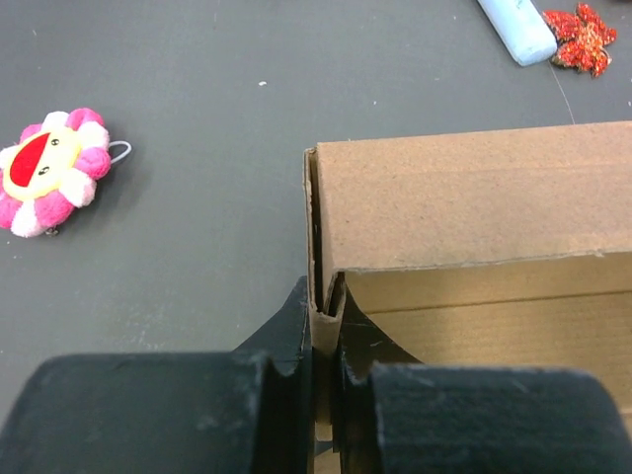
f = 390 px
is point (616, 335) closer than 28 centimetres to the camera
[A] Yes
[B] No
[A] Yes
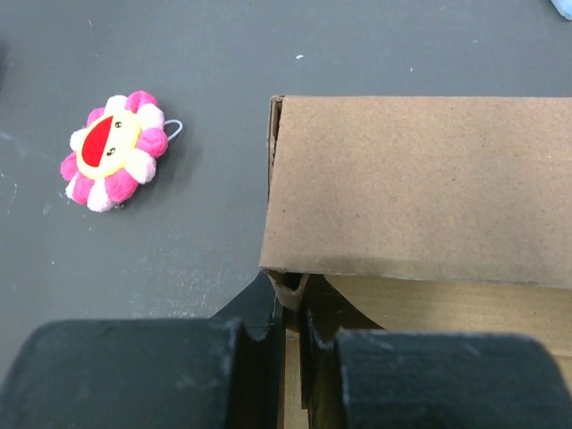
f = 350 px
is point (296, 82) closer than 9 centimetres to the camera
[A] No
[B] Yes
[A] No
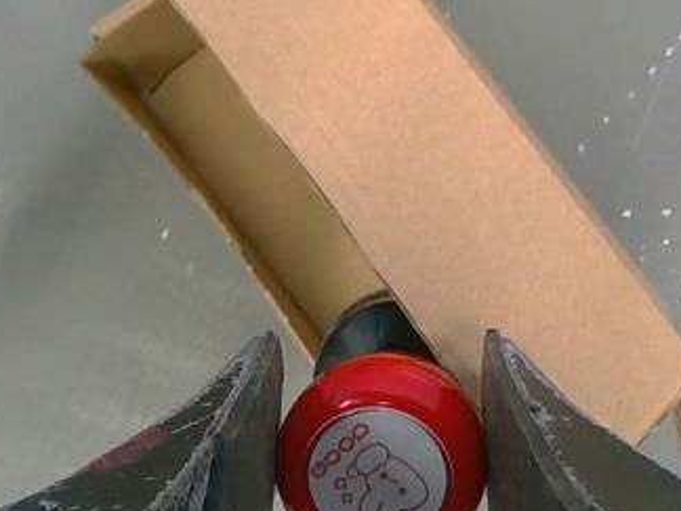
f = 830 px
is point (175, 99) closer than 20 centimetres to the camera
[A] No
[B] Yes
[A] No
